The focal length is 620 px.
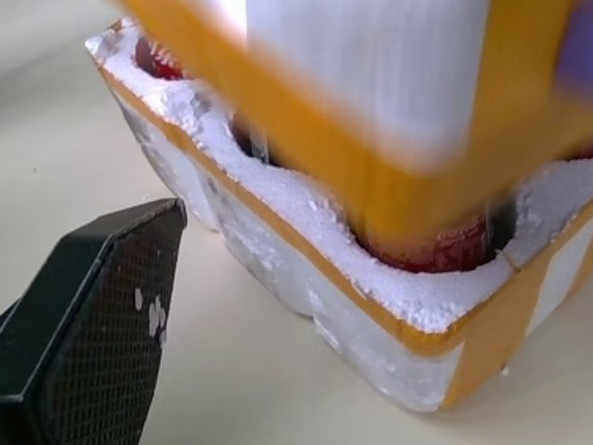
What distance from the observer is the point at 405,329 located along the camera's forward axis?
0.698 ft

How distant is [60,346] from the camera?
0.207 ft

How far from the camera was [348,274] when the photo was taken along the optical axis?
0.227 metres

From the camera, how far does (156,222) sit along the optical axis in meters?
0.090

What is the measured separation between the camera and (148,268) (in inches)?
3.38

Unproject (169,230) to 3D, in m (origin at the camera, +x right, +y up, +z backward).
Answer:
(-0.019, -0.001, -0.095)

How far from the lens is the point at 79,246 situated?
0.076 meters

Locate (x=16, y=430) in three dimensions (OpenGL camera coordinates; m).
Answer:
(-0.027, -0.020, -0.060)

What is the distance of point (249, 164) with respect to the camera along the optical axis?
0.858ft

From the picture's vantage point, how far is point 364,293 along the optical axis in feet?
0.731

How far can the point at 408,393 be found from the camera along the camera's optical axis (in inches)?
10.27

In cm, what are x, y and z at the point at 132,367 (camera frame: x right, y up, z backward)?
(-2.1, -1.8, -7.9)
